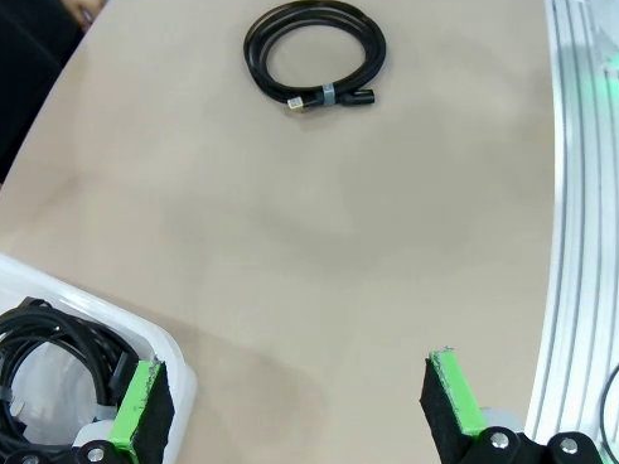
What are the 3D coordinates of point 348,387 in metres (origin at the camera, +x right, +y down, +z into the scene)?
(0.032, 0.126, 0.357)

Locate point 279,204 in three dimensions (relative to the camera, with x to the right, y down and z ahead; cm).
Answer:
(-2.8, -2.5, 42.0)

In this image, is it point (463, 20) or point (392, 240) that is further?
point (463, 20)

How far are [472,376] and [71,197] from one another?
43.2cm

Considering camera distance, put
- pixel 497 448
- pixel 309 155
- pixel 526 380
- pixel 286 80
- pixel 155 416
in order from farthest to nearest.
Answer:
pixel 286 80
pixel 309 155
pixel 526 380
pixel 155 416
pixel 497 448

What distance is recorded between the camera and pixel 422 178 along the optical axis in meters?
0.419

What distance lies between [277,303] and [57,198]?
0.896 feet

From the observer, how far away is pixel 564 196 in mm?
557

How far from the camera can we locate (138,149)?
0.457 metres

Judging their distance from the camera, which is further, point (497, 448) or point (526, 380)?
point (526, 380)

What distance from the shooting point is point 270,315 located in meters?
0.383

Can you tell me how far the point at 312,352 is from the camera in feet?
1.212

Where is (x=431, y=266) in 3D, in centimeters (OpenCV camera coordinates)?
(10.7, 3.0, 38.9)

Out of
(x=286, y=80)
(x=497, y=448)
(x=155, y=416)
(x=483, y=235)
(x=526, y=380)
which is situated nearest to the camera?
(x=497, y=448)

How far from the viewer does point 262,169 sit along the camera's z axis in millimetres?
435

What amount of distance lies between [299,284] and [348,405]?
0.111m

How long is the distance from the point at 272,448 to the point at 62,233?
0.301 meters

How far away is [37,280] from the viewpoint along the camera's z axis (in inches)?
11.50

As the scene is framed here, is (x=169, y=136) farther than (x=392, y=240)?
Yes

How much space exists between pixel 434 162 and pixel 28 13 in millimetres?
581

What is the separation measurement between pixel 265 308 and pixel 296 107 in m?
0.201

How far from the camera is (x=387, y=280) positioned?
38.7 centimetres

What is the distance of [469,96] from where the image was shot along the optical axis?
1.479ft
